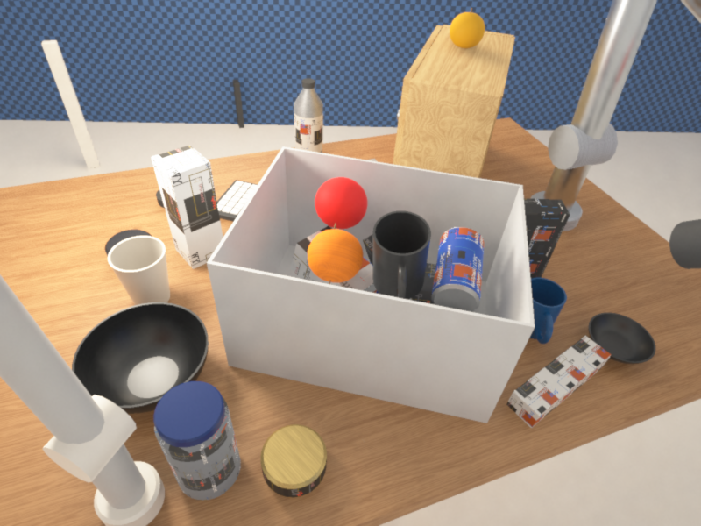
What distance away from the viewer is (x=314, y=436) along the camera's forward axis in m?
0.630

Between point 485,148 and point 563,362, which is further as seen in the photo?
point 485,148

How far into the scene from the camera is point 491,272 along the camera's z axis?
2.863 ft

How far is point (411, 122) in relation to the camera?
0.933 metres

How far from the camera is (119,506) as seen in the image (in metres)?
0.546

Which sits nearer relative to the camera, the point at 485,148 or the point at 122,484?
the point at 122,484

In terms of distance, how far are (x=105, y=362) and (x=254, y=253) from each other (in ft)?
0.890

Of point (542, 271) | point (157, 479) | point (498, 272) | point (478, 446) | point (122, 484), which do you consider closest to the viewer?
point (122, 484)

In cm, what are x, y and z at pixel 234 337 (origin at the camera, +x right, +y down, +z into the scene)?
(-16.8, 10.7, 68.8)

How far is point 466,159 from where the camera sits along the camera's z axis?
94.8 centimetres

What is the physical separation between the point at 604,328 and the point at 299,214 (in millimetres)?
580

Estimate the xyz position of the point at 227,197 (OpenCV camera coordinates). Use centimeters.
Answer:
(-26.8, -14.2, 103.6)

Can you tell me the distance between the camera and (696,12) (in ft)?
2.451

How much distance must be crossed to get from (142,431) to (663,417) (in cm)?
183.3

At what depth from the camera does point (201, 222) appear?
846mm

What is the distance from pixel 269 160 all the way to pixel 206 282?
1.421 feet

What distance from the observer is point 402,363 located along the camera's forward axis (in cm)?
64.3
